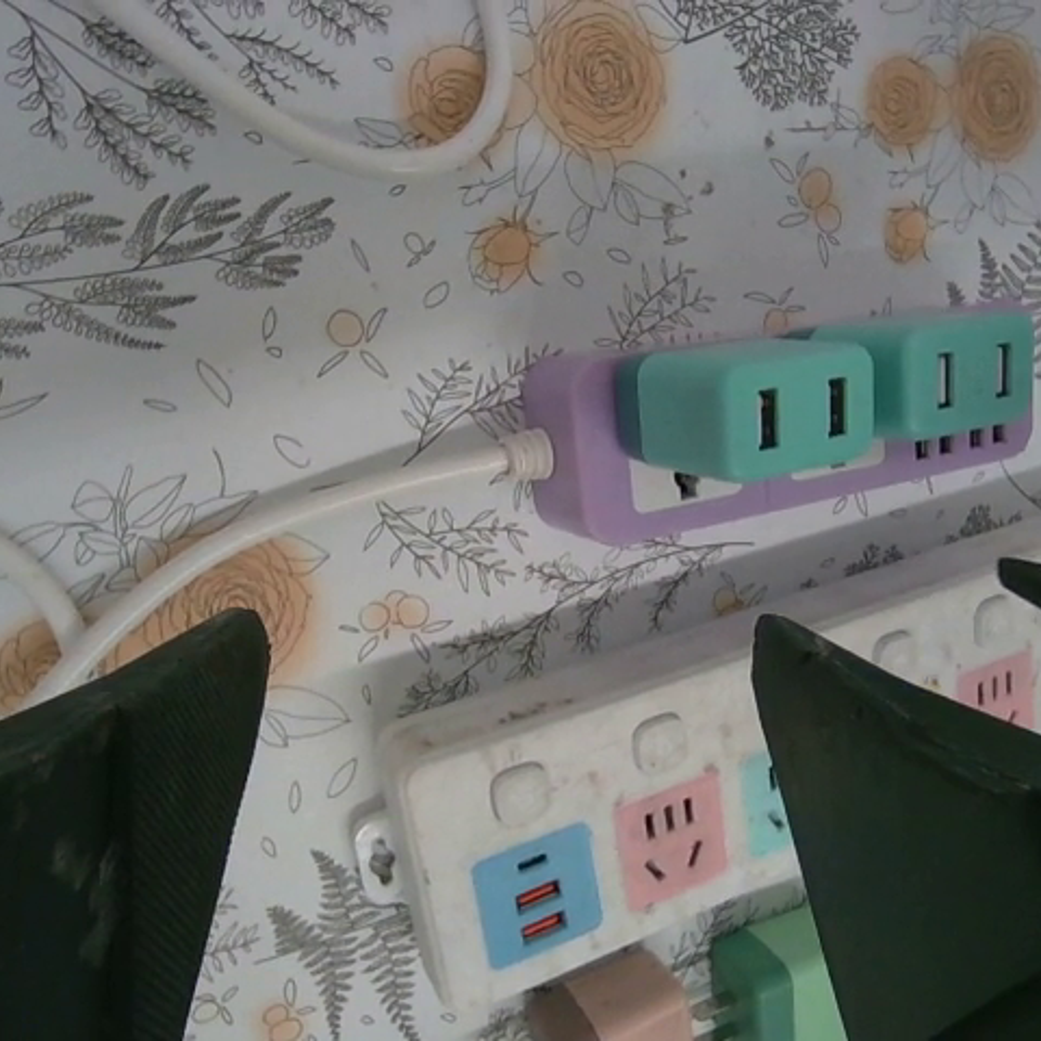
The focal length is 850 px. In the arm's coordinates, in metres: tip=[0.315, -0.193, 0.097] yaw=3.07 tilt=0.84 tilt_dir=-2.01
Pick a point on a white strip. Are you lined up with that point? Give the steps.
White strip: at (467, 760)
Where the gripper would land if lowered vertically: (389, 559)
Offset right in the image ≈ 0.012 m
Offset up in the image ≈ -0.047 m
Image right, in the arm's axes = (cos(yaw), sin(yaw)) = (cos(3.07), sin(3.07)) = (-0.997, 0.072)
Image up, in the arm's axes = (-sin(yaw), cos(yaw)) = (-0.072, -0.997)
Move = offset right * image right + offset up * image up = 0.012 * (-0.997, 0.072) + (-0.047) * (-0.072, -0.997) = (-0.009, 0.048) m
Target = tip + move = (0.315, -0.193) + (-0.009, 0.048) = (0.306, -0.145) m
Distance to move = sqrt((-0.009)^2 + 0.048^2) = 0.049 m
Lined up (within 0.02 m)? 0.049 >= 0.02, so no
